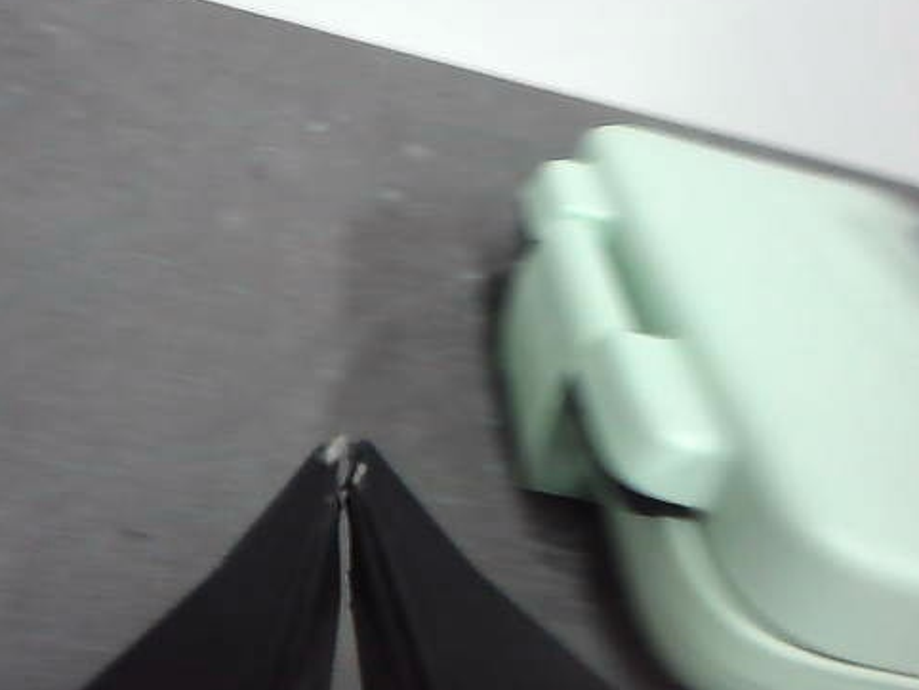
Q1. What side-to-side motion aligns the claw with the lid? A rough figure will do.
A1. 11 cm right

Q2. What's the remaining forward stroke to the lid? A rough figure will do.
A2. About 11 cm

